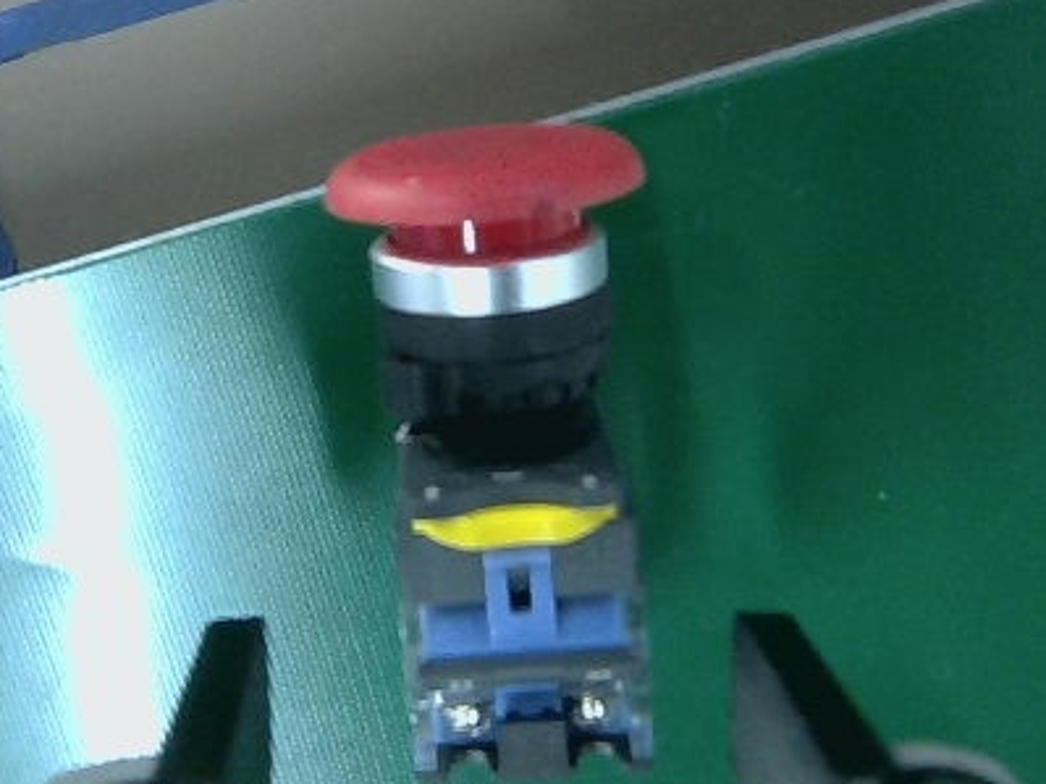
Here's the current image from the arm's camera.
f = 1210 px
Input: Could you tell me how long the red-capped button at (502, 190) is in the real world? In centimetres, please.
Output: 4.0 centimetres
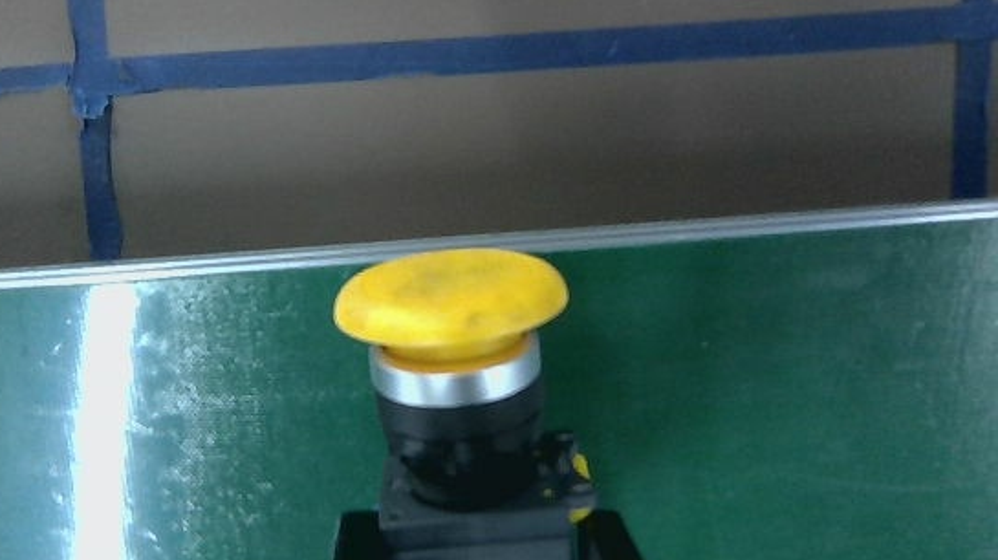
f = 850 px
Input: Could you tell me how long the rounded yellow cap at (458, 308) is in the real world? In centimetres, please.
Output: 4.0 centimetres
